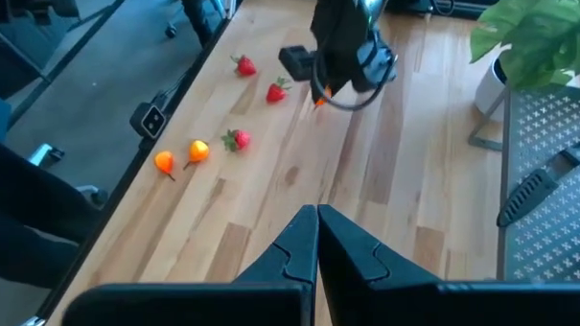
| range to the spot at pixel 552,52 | 335 mm |
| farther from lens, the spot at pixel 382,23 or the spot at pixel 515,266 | the spot at pixel 382,23 |
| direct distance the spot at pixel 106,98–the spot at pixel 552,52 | 1914 mm |
